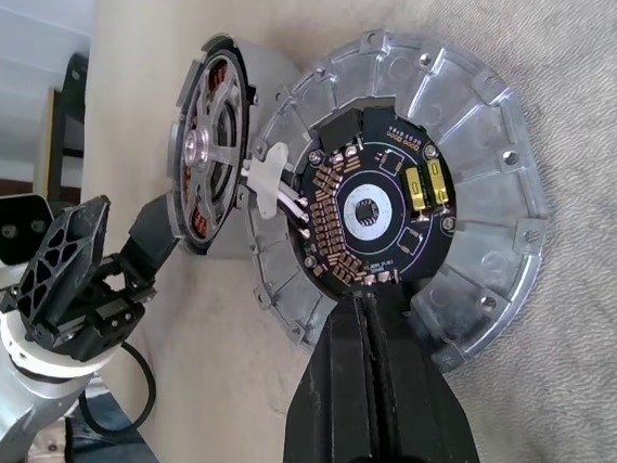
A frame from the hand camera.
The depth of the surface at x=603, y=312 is 9 centimetres.
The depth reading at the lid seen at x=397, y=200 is 12 centimetres.
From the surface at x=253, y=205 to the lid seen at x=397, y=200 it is 5 centimetres.
